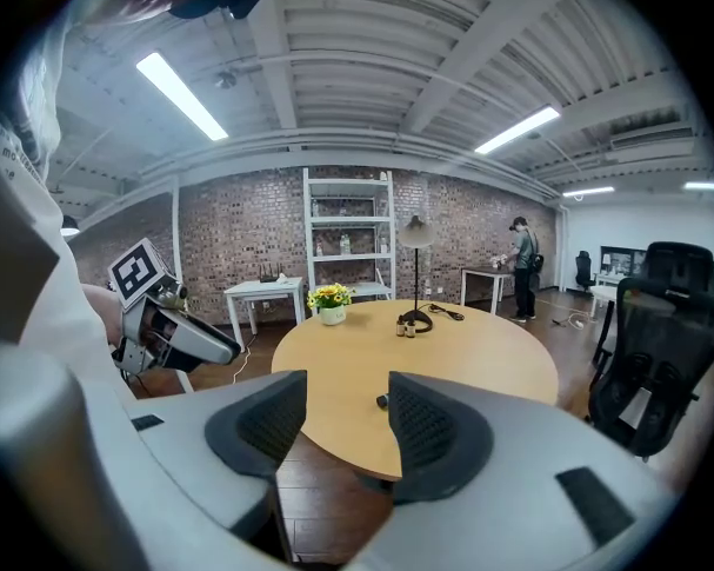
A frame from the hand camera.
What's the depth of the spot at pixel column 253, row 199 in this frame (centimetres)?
The camera is 222.0 centimetres from the spot at pixel column 253, row 199.
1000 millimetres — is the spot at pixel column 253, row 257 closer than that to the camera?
Nope.
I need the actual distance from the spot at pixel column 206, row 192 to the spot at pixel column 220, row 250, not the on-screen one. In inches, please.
About 38.3 inches, straight-line.
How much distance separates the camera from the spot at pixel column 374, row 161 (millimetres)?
2414 millimetres or so.
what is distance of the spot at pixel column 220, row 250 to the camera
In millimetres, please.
It's about 2249 millimetres away.
